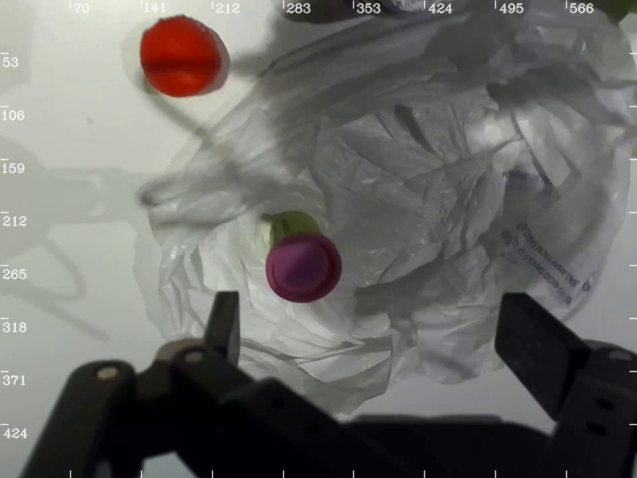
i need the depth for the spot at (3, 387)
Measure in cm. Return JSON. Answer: {"result_cm": 39.8}
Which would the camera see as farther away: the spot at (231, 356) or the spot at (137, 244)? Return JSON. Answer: {"result": "spot at (137, 244)"}
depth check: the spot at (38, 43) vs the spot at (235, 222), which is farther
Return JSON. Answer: {"result": "spot at (235, 222)"}
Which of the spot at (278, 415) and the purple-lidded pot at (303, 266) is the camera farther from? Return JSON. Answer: {"result": "purple-lidded pot at (303, 266)"}
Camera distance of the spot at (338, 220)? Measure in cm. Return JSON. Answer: {"result_cm": 35.9}
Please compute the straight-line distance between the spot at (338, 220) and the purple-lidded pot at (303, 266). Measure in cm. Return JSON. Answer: {"result_cm": 5.6}
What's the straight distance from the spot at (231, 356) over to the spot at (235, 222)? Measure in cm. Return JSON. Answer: {"result_cm": 22.4}
